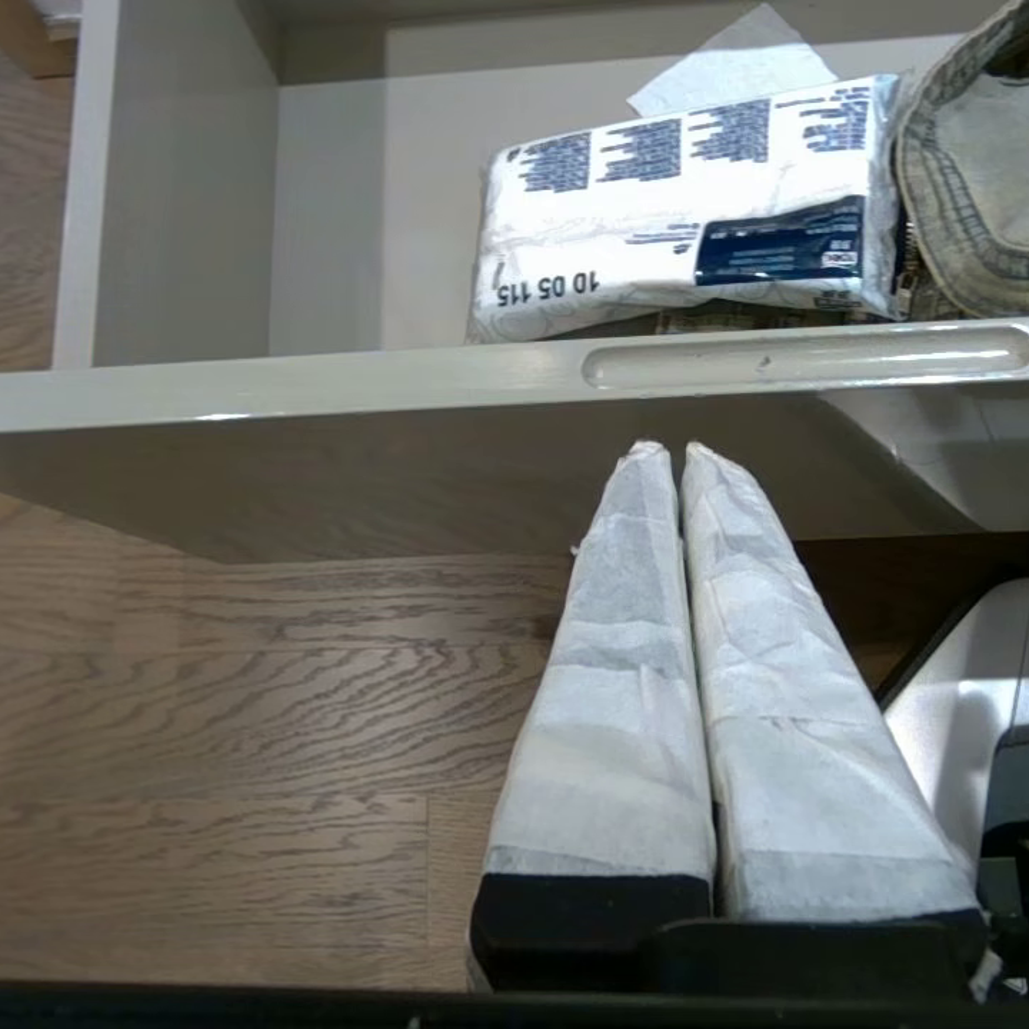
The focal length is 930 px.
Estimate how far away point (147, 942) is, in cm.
83.0
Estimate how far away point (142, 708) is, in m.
0.870
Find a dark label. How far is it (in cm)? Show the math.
Pixel: (803, 245)
Edges: (700, 245), (863, 236)
Size in pixels = sqrt((863 - 700)^2 + (245 - 236)^2) = 163 px
True size: about 6.9 cm
Depth = focal length * true size / size in pixels = 930 * 6.9 / 163 = 39.4 cm
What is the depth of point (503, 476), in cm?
33.2
